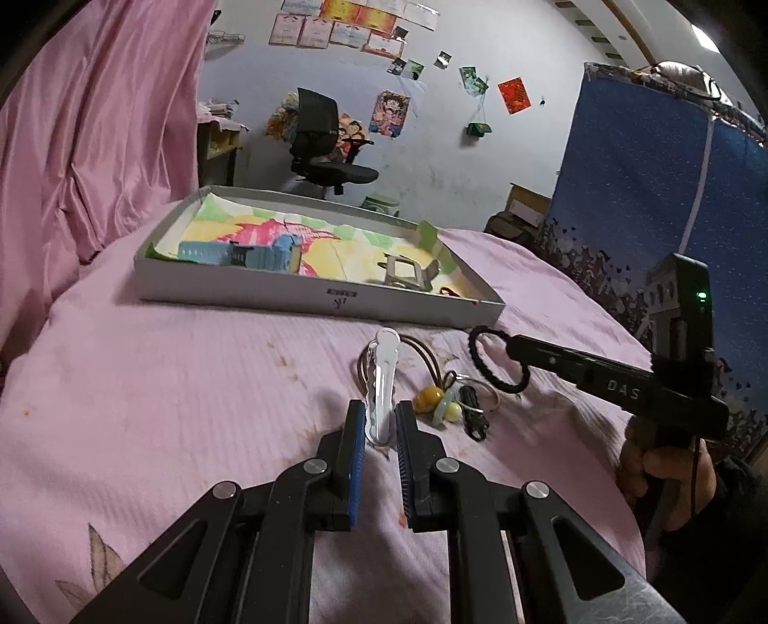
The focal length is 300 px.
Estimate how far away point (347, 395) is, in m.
0.16
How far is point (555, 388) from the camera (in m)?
0.23
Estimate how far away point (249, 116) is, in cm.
143.7
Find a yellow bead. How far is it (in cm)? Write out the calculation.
Position in the image: (427, 399)
Endpoints: (419, 411), (437, 387)
Span in the image = √((437 − 419)² + (411 − 387)²) = 30 px
Physical span ≈ 1.9 cm
Distance = focal length × physical span ÷ span in the image = 300 × 1.9 ÷ 30 = 19.0 cm
